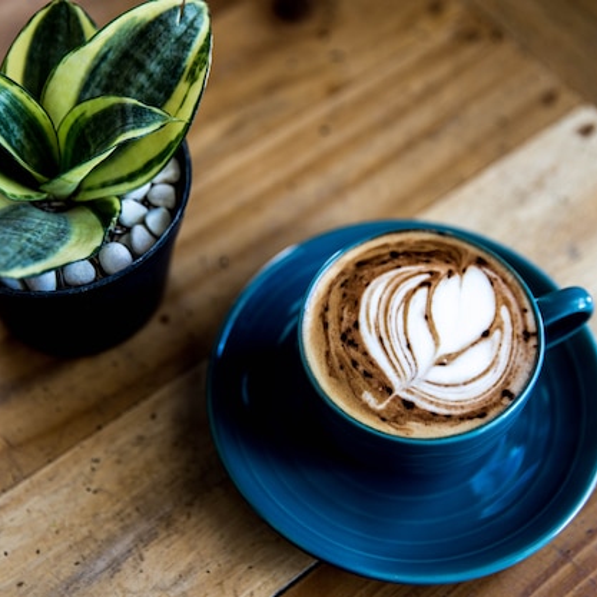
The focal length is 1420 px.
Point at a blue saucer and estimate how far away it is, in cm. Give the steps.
Position in the image: (382, 496)
Opposite edges: (208, 390), (586, 498)
Size in the image = √((586 − 208)² + (498 − 390)²) = 393 px
True size ≈ 15.2 cm
Depth = focal length × true size ÷ size in the image = 1420 × 15.2 ÷ 393 = 54.9 cm
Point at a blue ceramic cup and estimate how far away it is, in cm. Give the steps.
Position in the image: (427, 348)
Opposite edges: (307, 374), (593, 308)
Size in the image = √((593 − 307)² + (374 − 308)²) = 294 px
True size ≈ 10.9 cm
Depth = focal length × true size ÷ size in the image = 1420 × 10.9 ÷ 294 = 52.6 cm
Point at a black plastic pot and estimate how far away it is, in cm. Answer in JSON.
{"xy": [68, 305], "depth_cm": 54.0}
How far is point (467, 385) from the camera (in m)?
0.518
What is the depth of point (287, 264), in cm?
59.1
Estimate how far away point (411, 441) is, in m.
0.504
